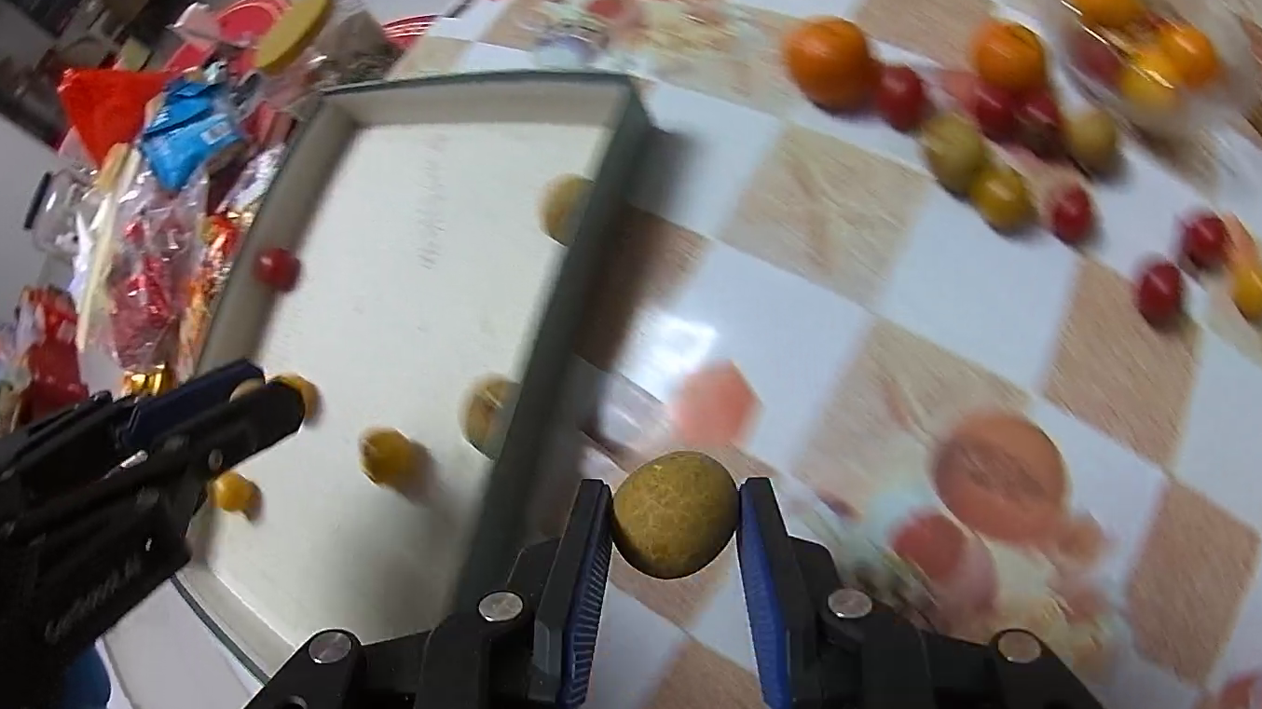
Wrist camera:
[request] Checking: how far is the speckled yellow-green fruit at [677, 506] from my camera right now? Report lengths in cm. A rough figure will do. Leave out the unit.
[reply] 11
